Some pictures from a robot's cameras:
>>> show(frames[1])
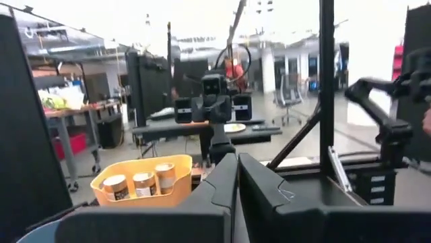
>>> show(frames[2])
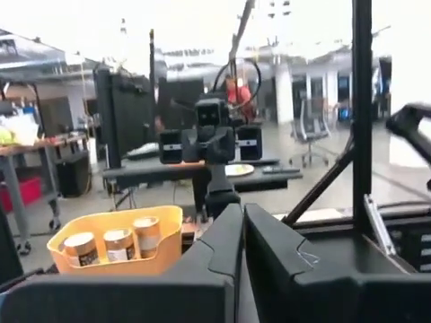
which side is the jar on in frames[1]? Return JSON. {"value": "left"}
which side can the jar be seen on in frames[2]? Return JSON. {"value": "left"}
